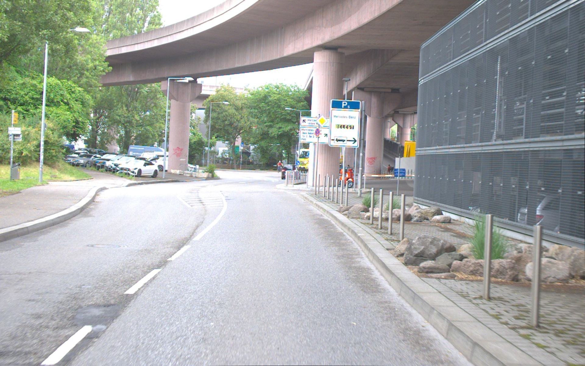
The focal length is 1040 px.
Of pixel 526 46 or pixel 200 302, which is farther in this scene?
pixel 526 46

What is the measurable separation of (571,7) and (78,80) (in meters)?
56.7

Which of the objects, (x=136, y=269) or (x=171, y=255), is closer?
(x=136, y=269)

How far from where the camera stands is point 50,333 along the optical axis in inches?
371

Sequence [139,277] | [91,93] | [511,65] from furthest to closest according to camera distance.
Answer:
1. [91,93]
2. [511,65]
3. [139,277]

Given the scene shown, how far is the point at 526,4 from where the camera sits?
937 inches

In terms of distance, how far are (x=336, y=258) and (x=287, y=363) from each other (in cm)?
976

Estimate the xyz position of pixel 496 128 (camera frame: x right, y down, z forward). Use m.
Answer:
(5.24, -1.29, 26.55)

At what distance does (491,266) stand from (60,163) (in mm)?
56548

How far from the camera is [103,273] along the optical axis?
14.7 m

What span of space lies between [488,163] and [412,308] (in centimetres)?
1621

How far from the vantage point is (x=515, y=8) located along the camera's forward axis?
2469 centimetres

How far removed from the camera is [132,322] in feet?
33.4

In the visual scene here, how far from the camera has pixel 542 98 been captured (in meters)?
21.8

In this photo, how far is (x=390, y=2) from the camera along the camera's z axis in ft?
164

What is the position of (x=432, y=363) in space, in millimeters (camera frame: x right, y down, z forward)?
(1143, 1475, 8416)

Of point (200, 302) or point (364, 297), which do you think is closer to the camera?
point (200, 302)

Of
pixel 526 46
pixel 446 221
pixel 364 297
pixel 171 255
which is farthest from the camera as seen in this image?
pixel 446 221

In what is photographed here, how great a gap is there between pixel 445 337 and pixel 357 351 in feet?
3.82

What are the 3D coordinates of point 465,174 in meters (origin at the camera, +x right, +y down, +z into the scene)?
(5.13, -0.15, 30.65)

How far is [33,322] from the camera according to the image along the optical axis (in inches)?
398

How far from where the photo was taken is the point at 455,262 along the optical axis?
47.7 feet

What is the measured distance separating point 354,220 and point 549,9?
828cm
